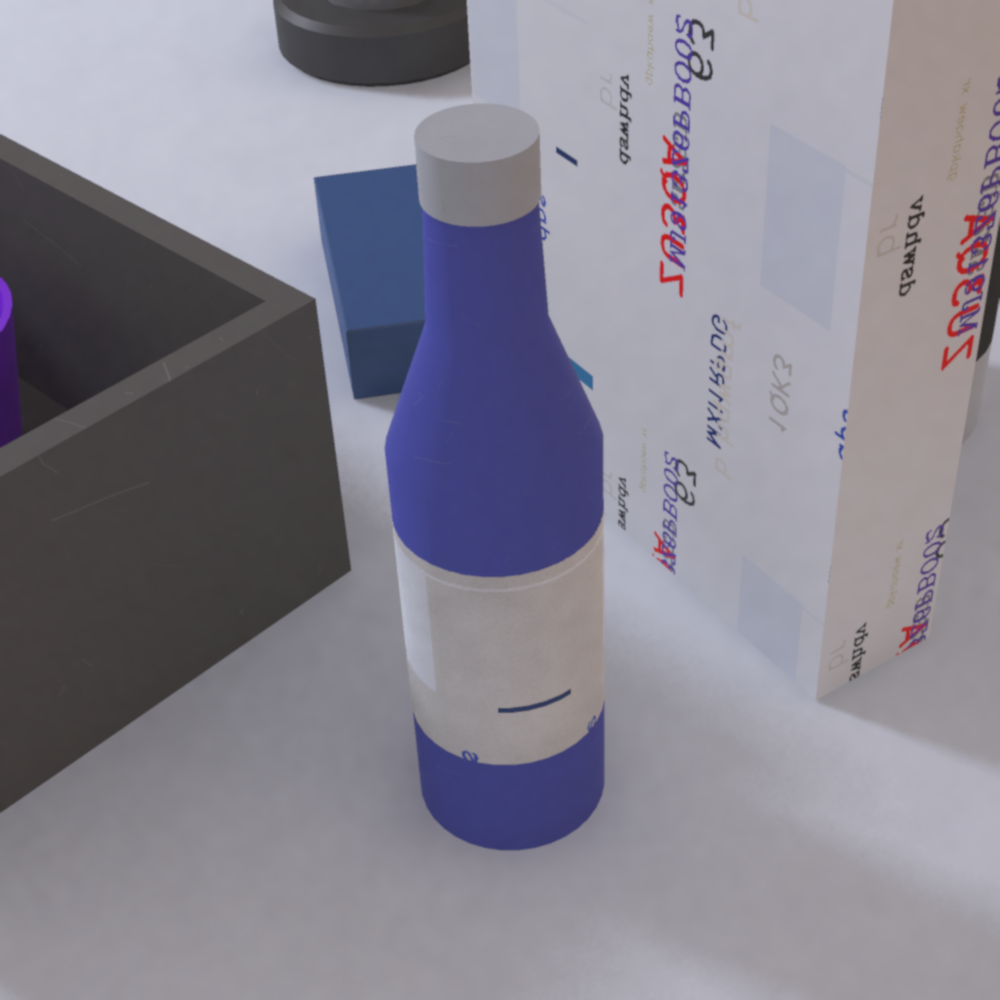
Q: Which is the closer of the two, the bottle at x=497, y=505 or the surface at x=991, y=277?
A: the bottle at x=497, y=505
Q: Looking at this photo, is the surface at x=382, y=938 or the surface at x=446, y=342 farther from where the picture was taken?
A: the surface at x=382, y=938
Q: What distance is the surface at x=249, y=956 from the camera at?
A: approx. 500 mm
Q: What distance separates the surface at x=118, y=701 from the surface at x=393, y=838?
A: approx. 108 mm
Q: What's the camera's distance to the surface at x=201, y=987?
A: approx. 492 mm
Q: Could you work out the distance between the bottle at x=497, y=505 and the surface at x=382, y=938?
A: approx. 149 mm
